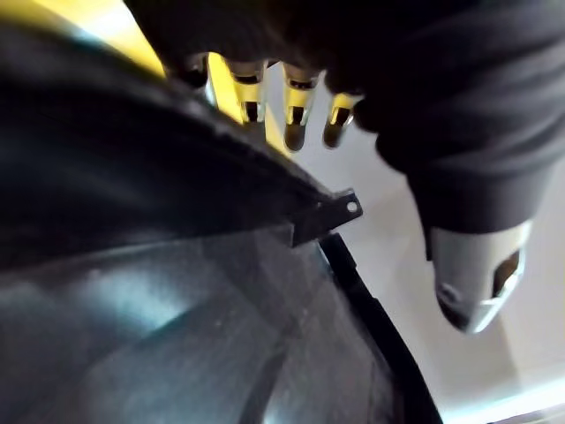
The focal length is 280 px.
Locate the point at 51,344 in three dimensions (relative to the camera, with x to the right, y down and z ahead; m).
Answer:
(-0.045, 0.022, 0.052)

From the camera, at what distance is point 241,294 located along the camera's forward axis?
0.332ft

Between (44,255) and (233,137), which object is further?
(233,137)

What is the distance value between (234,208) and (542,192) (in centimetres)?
9.2

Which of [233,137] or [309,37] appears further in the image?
[233,137]

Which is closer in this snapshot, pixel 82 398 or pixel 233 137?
pixel 82 398

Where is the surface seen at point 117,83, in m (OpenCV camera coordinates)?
(-0.041, -0.035, 0.066)

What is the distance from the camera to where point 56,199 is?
0.064 m

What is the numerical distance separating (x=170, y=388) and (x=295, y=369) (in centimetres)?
5.3

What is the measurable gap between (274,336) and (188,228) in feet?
0.170

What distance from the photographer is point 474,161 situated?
62mm

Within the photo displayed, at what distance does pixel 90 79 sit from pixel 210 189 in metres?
0.041

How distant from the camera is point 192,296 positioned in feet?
0.272

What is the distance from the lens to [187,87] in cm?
9.6

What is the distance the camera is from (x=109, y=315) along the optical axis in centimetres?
6.3

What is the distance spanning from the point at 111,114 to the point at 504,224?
0.101 m

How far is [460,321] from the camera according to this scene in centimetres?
10.4

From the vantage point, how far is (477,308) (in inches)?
3.71

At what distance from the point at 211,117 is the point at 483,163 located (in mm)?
73

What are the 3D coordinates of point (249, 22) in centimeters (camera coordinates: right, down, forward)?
(-1.0, -5.0, 6.8)

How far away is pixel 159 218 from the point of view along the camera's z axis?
0.079 meters
